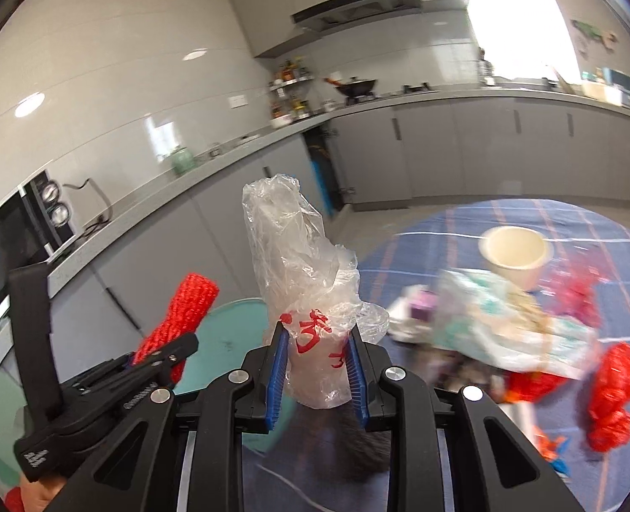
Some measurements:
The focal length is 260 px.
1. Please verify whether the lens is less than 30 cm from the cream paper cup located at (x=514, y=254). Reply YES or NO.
YES
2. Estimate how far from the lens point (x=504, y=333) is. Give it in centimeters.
14.2
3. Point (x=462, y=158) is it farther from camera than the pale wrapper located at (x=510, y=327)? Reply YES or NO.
YES
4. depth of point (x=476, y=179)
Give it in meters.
1.430
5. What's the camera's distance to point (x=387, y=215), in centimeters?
180.3
